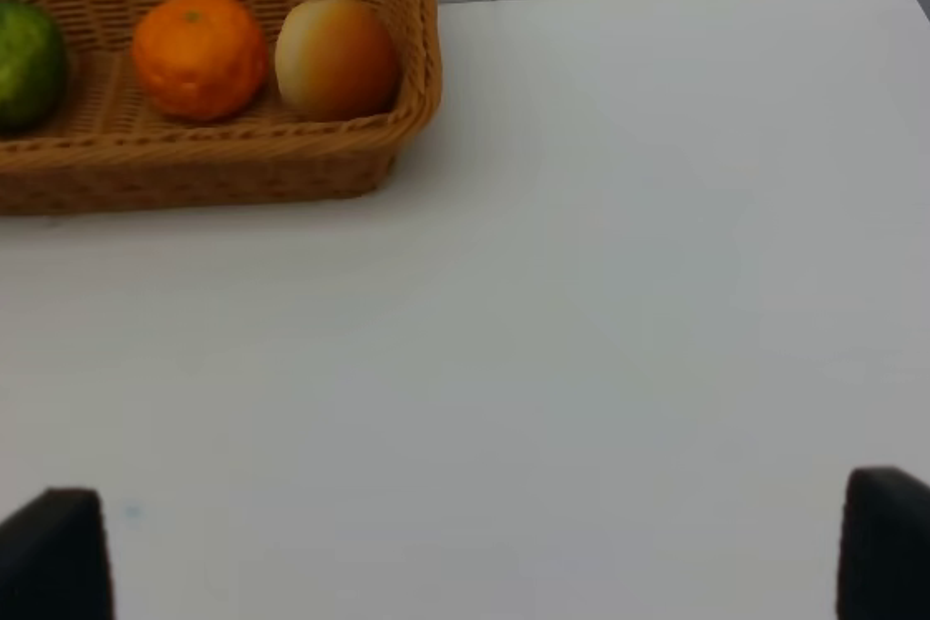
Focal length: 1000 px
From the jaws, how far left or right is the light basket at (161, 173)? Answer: The side offset from the fingertips to the light basket at (161, 173) works out to 5.6 in to the left.
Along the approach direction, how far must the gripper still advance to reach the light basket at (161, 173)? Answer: In the gripper's forward direction, the gap from the tips to the light basket at (161, 173) measures 15.3 in.
